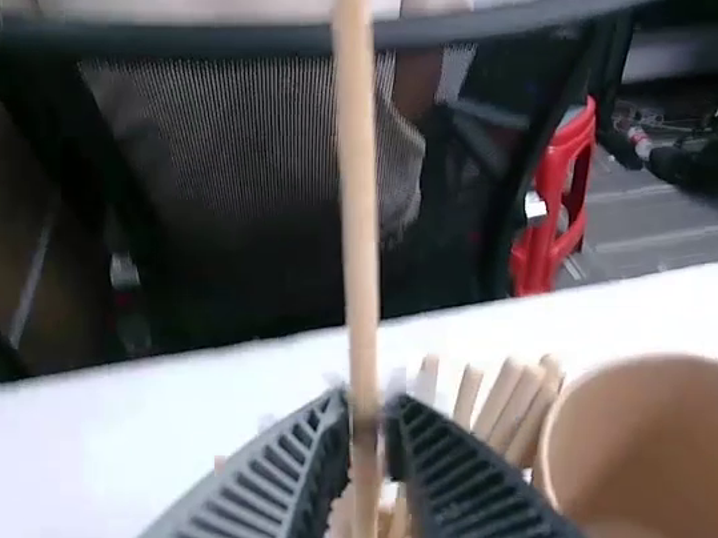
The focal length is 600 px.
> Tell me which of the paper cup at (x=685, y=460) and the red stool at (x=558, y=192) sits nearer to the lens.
the paper cup
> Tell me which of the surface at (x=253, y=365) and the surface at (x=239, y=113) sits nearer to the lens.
the surface at (x=253, y=365)
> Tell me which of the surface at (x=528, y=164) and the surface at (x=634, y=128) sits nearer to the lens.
the surface at (x=528, y=164)
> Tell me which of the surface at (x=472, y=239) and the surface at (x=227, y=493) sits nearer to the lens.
the surface at (x=227, y=493)
